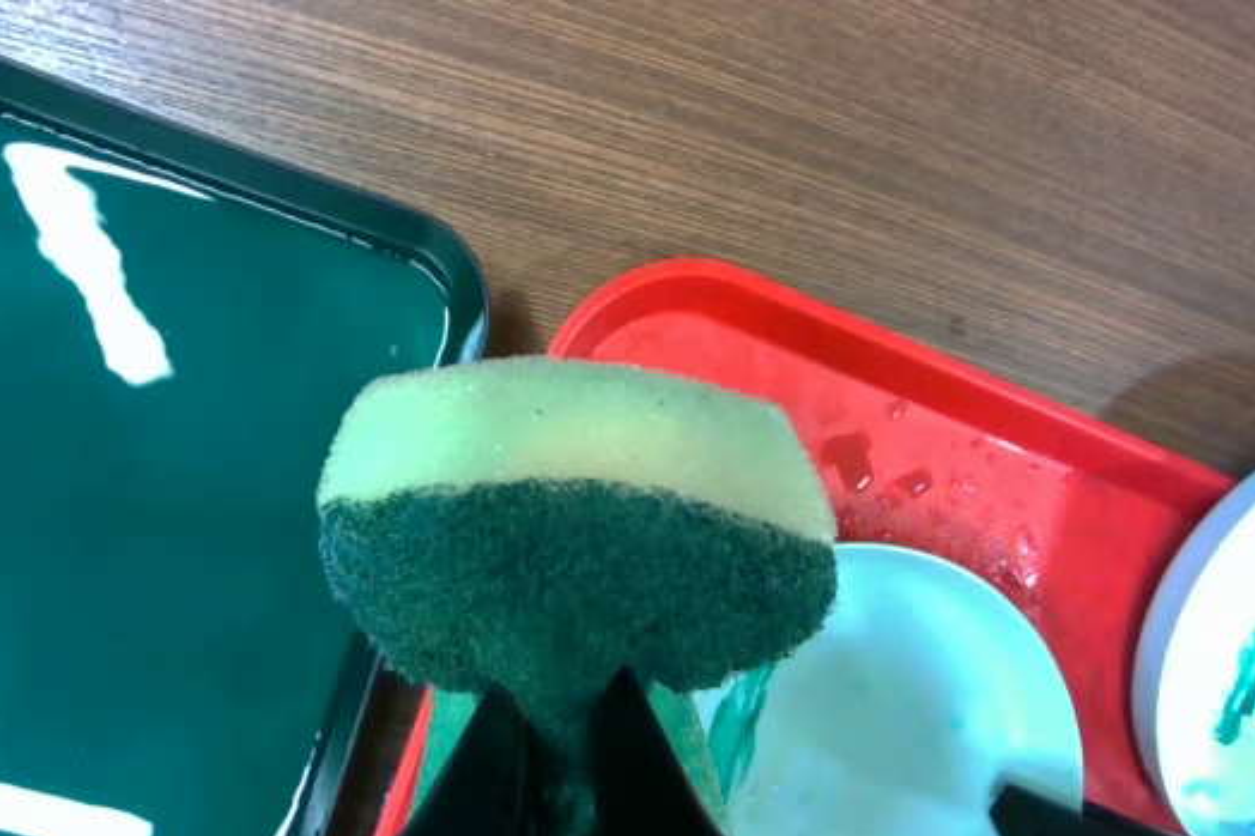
Operator: The sponge near (576, 511) width?
1) 2.9 in
2) 2.0 in
Robot: 2) 2.0 in
Operator: distance camera the sponge near (576, 511)
1) 4.5 in
2) 3.0 in
Robot: 2) 3.0 in
Operator: Looking at this photo, what's the depth of the dark green tray near (80, 643)?
1) 8.6 in
2) 6.0 in
3) 4.2 in
4) 12.3 in
Robot: 1) 8.6 in
Operator: Range to the red tray near (975, 475)?
1) 18.3 in
2) 10.7 in
Robot: 2) 10.7 in
